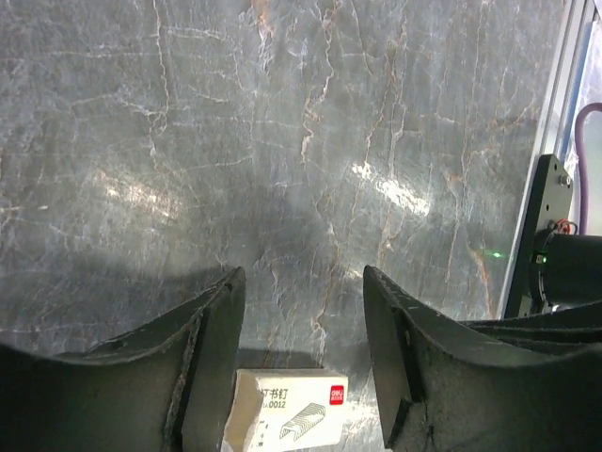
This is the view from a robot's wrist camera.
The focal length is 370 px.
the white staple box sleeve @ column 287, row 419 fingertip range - 0.06 meters
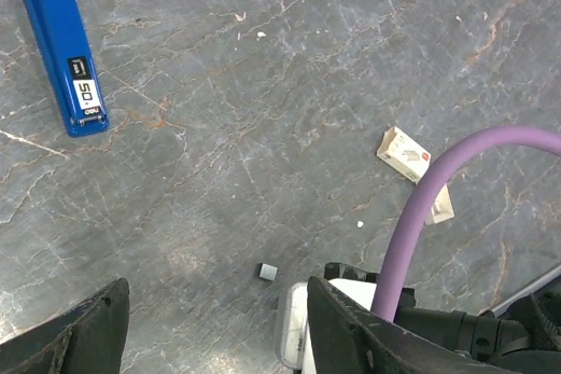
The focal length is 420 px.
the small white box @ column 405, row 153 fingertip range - 0.34 meters
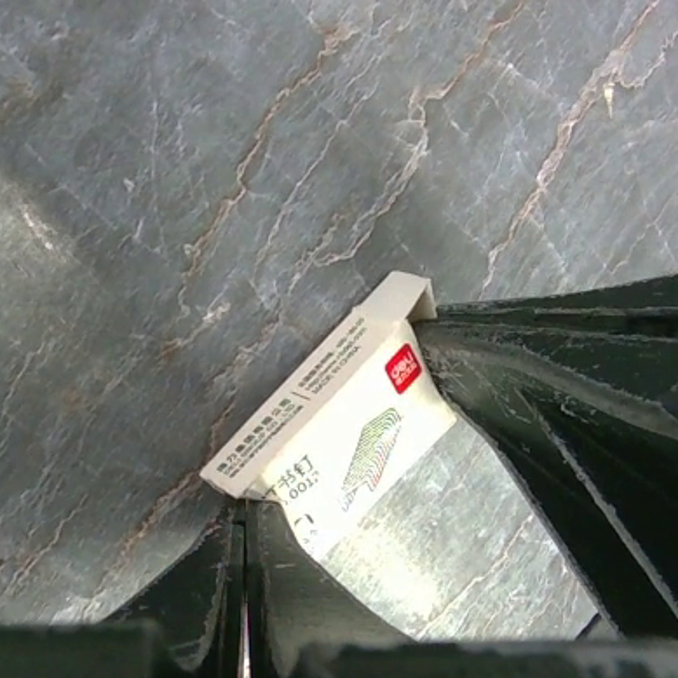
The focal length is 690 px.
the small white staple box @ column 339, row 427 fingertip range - 0.03 meters
